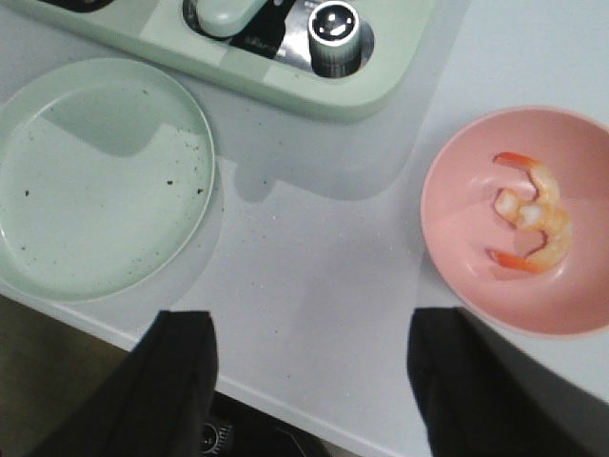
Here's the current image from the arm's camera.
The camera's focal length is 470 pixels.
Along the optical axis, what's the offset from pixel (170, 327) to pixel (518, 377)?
Roughly -0.022 m.
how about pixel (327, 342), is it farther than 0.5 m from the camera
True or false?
False.
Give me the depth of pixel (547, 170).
Roughly 0.316 m.
